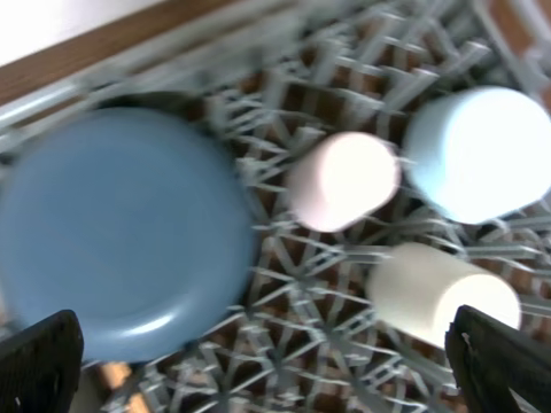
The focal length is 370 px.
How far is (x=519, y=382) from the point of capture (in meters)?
0.074

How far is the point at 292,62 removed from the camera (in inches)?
14.55

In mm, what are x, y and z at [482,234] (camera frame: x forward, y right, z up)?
(382, 208, -28)

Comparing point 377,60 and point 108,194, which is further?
point 377,60

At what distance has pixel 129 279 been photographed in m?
0.242

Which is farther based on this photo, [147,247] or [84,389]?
[84,389]

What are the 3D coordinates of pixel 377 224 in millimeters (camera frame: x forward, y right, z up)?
(362, 97, -17)

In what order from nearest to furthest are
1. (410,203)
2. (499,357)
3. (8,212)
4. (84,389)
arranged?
(499,357), (8,212), (84,389), (410,203)

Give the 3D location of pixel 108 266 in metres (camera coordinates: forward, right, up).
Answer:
(0.241, -0.111, -0.040)

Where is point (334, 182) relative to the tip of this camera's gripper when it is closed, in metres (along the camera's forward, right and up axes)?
(0.166, 0.045, 0.051)

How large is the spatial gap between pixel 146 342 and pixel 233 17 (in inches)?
9.57

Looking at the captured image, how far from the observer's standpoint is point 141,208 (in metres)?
0.247

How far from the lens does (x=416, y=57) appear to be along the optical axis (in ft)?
1.287

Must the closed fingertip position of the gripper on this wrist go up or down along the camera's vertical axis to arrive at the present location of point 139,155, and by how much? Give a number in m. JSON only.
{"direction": "up", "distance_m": 0.070}

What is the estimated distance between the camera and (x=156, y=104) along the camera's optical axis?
329mm

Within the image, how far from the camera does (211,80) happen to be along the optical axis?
34.1cm

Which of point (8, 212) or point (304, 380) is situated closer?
point (8, 212)

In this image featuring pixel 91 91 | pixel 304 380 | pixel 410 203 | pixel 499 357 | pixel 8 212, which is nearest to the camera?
pixel 499 357

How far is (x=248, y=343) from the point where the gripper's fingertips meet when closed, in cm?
25.4

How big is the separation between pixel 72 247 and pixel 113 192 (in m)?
0.045

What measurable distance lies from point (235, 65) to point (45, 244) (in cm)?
21.9

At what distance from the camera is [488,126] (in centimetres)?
29.7

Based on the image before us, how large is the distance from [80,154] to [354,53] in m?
0.271

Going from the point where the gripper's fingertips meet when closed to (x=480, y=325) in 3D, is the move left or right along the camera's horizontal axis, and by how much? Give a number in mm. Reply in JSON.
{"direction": "right", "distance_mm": 50}

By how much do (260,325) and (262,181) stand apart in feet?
0.431

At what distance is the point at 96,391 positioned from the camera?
1.024ft

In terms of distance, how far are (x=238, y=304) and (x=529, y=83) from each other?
32.9 cm
